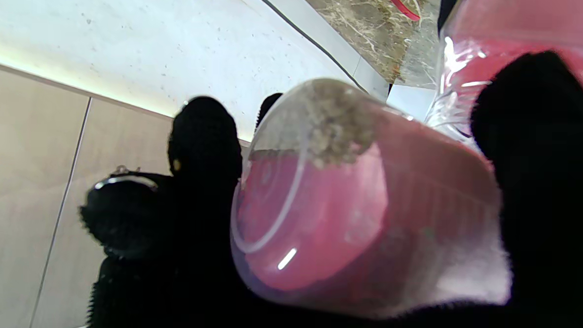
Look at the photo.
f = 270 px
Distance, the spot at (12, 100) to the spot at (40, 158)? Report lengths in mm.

94 mm

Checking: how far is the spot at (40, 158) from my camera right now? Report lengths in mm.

The depth is 406 mm.

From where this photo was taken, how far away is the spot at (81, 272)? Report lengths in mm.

507 mm from the camera.

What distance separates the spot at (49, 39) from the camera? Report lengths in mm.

The depth is 388 mm.

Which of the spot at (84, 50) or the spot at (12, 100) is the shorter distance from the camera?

The closer one is the spot at (12, 100).

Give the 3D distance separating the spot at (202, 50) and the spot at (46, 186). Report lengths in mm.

Approximately 384 mm.

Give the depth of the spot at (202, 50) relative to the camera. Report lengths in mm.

564 mm, roughly.

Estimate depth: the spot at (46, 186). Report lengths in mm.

Looks like 421 mm.

